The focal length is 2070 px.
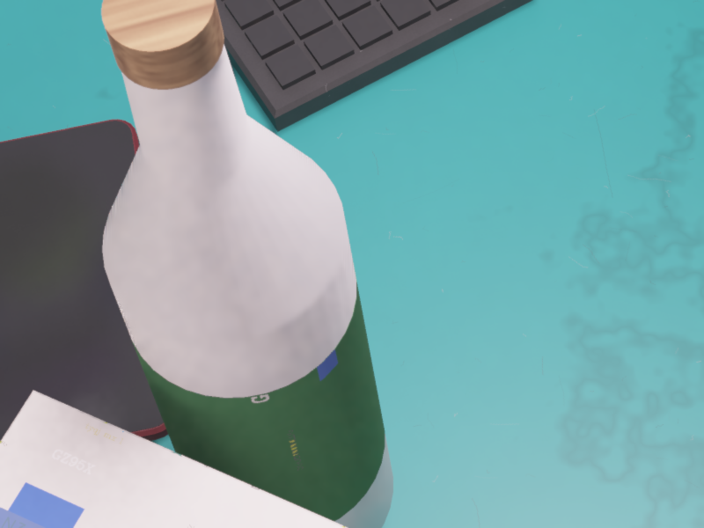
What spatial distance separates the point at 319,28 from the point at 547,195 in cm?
12.6

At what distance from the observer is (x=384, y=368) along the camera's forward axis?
2.701 feet

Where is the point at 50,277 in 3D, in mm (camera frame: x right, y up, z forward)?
(-124, -6, 851)

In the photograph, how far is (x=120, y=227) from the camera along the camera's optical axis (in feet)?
2.041

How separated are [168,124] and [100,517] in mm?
141

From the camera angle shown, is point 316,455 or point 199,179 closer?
point 199,179

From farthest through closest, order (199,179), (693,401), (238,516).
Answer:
(693,401) → (238,516) → (199,179)

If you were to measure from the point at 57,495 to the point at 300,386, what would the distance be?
0.273ft

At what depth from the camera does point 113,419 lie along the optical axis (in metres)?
0.814

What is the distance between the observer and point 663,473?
788 mm

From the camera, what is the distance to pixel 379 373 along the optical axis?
0.822 m

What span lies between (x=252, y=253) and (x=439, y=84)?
0.993ft

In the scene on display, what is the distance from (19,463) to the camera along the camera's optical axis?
652 millimetres

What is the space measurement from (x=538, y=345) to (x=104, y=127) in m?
0.212

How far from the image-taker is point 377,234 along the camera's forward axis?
85.6 centimetres

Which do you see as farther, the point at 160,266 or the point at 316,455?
the point at 316,455

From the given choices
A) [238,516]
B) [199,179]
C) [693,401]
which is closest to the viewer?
[199,179]

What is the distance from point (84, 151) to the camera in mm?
882

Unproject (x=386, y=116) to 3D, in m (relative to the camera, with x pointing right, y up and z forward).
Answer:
(0.015, 0.063, 0.886)

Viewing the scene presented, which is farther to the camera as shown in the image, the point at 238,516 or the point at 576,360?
the point at 576,360

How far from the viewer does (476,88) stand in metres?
0.889

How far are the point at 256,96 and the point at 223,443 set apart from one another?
244mm

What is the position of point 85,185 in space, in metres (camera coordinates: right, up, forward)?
(-0.112, 0.033, 0.873)
